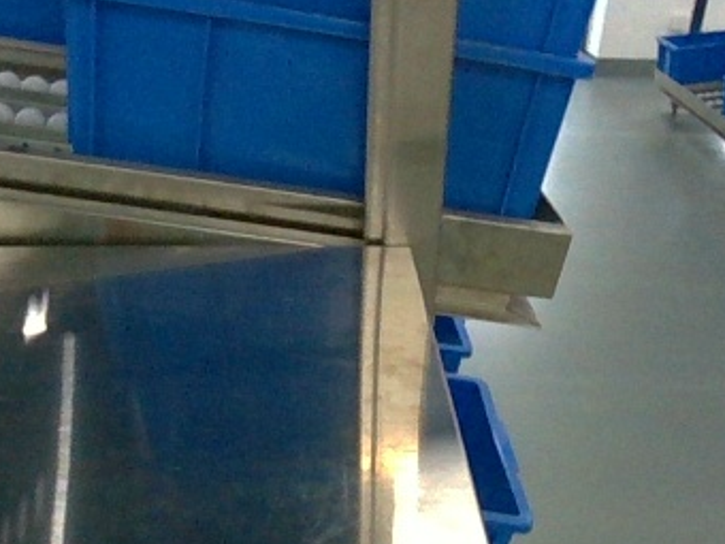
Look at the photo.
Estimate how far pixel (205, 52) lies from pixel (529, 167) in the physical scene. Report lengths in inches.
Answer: It's about 12.4 inches.
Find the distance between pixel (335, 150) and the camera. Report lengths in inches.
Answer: The camera is 32.3 inches from pixel (335, 150).
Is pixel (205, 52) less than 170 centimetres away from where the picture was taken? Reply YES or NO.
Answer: YES
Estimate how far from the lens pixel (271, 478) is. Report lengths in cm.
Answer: The depth is 44.6 centimetres.
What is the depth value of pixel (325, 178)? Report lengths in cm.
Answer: I'd estimate 83.3 centimetres.
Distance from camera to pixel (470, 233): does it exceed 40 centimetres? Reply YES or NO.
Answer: YES
